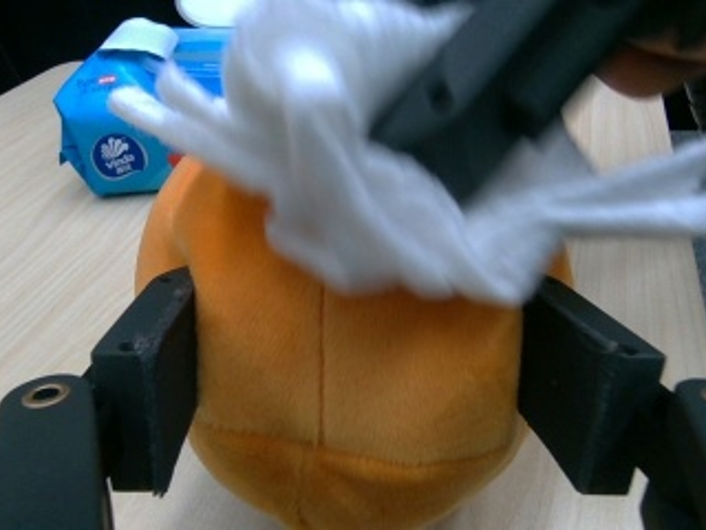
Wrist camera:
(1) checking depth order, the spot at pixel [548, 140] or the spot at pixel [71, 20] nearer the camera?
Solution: the spot at pixel [548, 140]
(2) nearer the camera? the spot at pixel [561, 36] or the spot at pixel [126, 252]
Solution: the spot at pixel [561, 36]
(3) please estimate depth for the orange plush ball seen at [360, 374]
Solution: 7.7 cm
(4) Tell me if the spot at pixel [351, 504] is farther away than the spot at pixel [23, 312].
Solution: nope
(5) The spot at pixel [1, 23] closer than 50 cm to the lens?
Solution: nope
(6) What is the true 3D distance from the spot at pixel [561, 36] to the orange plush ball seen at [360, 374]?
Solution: 5.5 cm
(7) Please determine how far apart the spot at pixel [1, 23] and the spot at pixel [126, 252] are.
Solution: 135.1 cm
